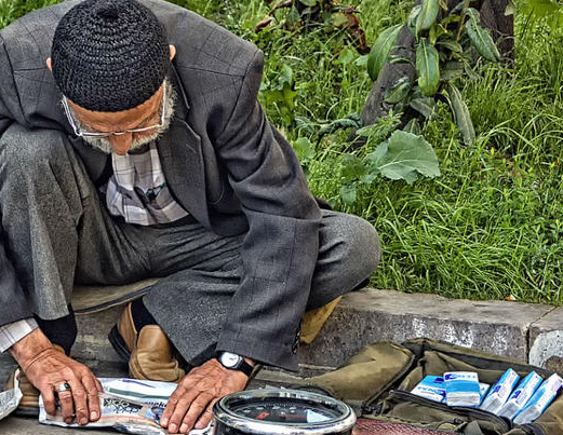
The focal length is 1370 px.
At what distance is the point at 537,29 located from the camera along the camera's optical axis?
17.4ft

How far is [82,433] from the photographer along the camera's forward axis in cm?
333

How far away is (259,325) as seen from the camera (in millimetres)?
3359

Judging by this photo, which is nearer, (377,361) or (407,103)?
(377,361)

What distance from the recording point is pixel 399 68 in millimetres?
4458

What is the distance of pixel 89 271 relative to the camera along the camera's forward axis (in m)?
3.57

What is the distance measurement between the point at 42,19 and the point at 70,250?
58cm

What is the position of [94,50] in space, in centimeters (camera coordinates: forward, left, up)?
(303, 41, 37)

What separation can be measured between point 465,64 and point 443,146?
274mm

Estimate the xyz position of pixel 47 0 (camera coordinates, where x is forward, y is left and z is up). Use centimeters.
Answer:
(595, 101, 94)

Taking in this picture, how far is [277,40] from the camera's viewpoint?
5.34 metres

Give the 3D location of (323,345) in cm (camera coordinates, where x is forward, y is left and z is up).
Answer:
(371, -11, -35)

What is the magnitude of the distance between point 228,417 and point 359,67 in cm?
241

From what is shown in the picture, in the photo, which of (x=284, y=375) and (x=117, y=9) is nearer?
(x=117, y=9)

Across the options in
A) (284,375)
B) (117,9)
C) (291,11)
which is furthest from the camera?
(291,11)

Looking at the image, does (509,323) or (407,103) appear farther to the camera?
(407,103)

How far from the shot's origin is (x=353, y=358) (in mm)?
3488

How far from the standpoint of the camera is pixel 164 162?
3.39 metres

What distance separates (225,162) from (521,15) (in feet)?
8.30

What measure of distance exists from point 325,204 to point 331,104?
1254 mm

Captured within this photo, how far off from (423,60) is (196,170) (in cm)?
106

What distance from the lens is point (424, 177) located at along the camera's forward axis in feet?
13.7

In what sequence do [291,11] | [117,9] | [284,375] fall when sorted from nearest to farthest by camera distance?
[117,9]
[284,375]
[291,11]
